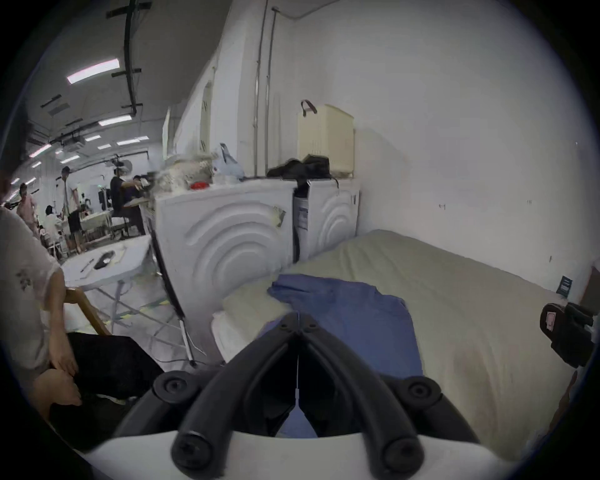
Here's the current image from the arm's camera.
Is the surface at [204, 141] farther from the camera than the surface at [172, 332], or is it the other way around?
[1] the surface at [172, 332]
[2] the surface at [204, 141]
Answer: 2
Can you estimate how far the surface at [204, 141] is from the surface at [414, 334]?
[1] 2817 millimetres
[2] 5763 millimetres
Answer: 1
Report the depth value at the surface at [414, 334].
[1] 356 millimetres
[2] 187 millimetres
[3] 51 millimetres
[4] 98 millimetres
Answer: 1
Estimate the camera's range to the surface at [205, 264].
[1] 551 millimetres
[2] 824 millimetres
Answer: 1
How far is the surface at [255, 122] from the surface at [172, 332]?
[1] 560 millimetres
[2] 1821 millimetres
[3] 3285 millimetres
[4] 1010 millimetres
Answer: 2
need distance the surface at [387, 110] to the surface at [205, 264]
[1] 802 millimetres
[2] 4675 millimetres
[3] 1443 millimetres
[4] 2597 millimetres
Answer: 3
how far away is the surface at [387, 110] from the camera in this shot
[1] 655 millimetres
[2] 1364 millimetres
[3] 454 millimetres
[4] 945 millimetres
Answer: 4
